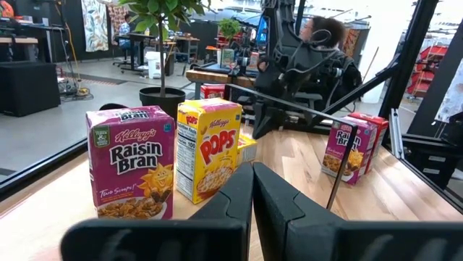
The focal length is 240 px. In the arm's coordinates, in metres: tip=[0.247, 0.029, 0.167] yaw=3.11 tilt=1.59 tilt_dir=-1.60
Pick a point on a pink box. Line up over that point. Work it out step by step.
Pink box: at (131, 133)
Where the gripper would land: below the picture
Error right in the picture ≈ -0.102 m
Error up in the picture ≈ 0.105 m
Picture right, in the arm's axes = (cos(yaw), sin(yaw)) = (cos(3.11), sin(3.11)) = (-1.000, 0.032)
Picture up, in the arm's axes = (-sin(yaw), cos(yaw)) = (-0.032, -1.000)
Move = error right × picture right + error up × picture up = -0.102 × (-1.000, 0.032) + 0.105 × (-0.032, -1.000) = (0.099, -0.108) m
Goal = tip + move = (0.247, 0.029) + (0.099, -0.108) = (0.346, -0.079) m
Distance to move = √(0.099² + (-0.108)²) = 0.147 m
Lined up already (within 0.02 m)? 0.147 ≥ 0.02, so no
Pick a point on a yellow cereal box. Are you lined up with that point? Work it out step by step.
Yellow cereal box: at (207, 117)
Where the gripper would land: below the picture
Error right in the picture ≈ -0.039 m
Error up in the picture ≈ 0.168 m
Picture right, in the arm's axes = (cos(yaw), sin(yaw)) = (cos(3.11), sin(3.11)) = (-1.000, 0.032)
Picture up, in the arm's axes = (-sin(yaw), cos(yaw)) = (-0.032, -1.000)
Move = error right × picture right + error up × picture up = -0.039 × (-1.000, 0.032) + 0.168 × (-0.032, -1.000) = (0.034, -0.169) m
Goal = tip + move = (0.247, 0.029) + (0.034, -0.169) = (0.281, -0.140) m
Distance to move = √(0.034² + (-0.169)²) = 0.172 m
Lined up (within 0.02 m)? 0.172 ≥ 0.02, so no
